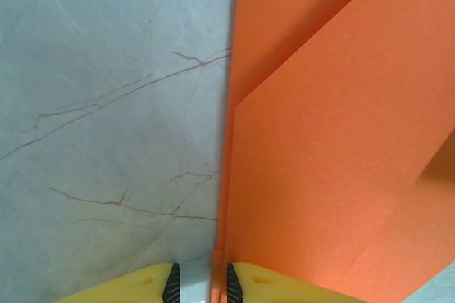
- the move, not forward, that aims the claw at the orange sheet @ [337, 135]?
- 3.8 centimetres right, 3.8 centimetres up
- How far does the TCP still need to travel forward to reach the level of the orange sheet @ [337, 135]?
- 1.6 centimetres
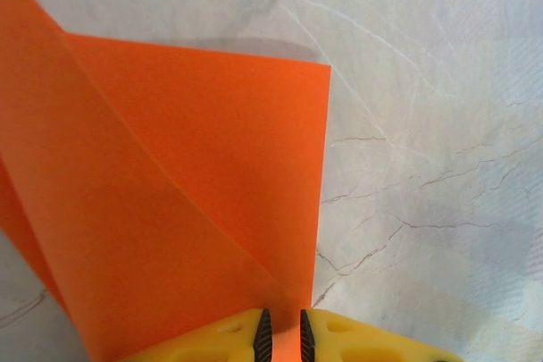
- the move, not forward, that aims the claw at the orange sheet @ [162, 165]?
- 2.4 centimetres left, 4.7 centimetres up
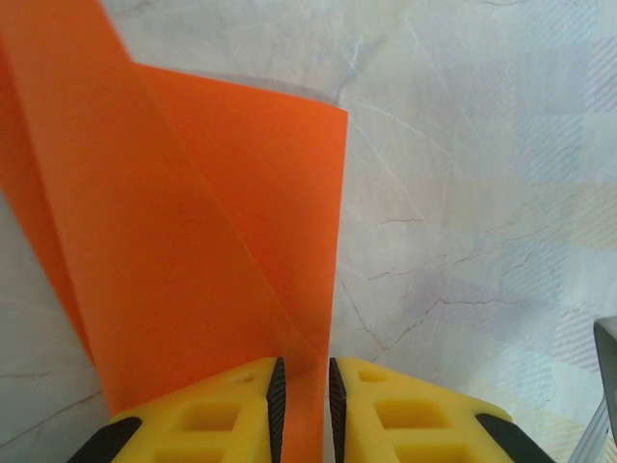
- the move, not forward, that aims the claw at the orange sheet @ [174, 198]?
- 2.4 centimetres left, 4.8 centimetres up
